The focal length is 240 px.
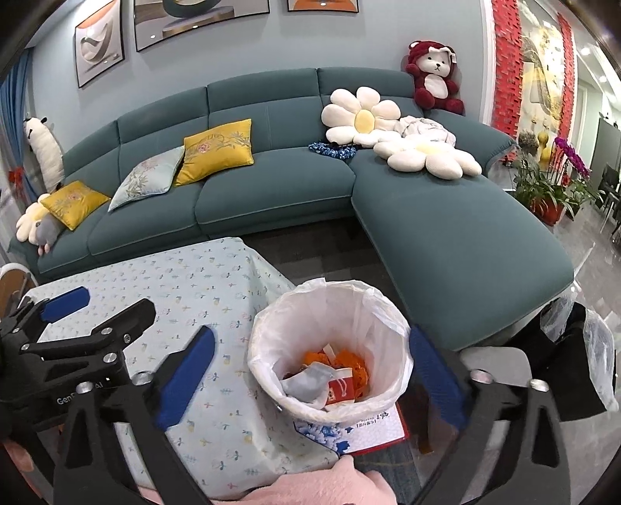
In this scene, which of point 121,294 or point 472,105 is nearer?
point 121,294

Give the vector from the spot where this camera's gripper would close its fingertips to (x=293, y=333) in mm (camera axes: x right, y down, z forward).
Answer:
(-39, 111, 349)

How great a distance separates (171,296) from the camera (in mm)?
477

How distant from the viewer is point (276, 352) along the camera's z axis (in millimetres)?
437

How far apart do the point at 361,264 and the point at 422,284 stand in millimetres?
575

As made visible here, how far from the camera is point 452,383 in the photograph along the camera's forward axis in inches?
2.86

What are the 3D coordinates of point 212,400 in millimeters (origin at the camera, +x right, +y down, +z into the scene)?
(-157, 218, 311)

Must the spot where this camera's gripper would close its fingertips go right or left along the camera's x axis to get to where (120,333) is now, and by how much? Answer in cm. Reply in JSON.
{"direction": "left", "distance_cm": 10.5}

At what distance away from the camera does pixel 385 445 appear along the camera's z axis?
16.42 inches

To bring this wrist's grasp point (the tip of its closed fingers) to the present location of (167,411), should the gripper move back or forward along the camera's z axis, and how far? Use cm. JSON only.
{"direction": "back", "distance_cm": 6.4}

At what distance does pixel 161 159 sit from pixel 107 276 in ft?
2.667

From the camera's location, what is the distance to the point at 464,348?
19.00 inches

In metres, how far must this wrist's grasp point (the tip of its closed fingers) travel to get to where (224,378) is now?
0.296

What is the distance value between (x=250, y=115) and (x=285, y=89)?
0.931 feet

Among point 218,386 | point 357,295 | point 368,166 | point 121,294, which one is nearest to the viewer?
point 218,386

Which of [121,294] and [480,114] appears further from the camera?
[480,114]

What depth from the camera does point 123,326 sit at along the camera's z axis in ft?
0.332

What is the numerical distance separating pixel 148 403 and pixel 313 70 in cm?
170.2

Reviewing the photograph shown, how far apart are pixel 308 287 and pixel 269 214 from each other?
620mm

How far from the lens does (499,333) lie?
499mm

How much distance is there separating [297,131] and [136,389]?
1.459 metres

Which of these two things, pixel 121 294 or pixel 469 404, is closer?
pixel 469 404

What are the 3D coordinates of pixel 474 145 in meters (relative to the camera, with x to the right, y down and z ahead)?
(0.920, -0.657, 1.016)

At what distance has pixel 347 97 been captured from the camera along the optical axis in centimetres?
119.7

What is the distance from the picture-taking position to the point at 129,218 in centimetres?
90.1

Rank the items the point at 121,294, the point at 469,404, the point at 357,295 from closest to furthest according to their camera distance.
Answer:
the point at 469,404 → the point at 357,295 → the point at 121,294

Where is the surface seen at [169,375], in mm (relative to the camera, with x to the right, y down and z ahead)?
(-56, 45, 75)
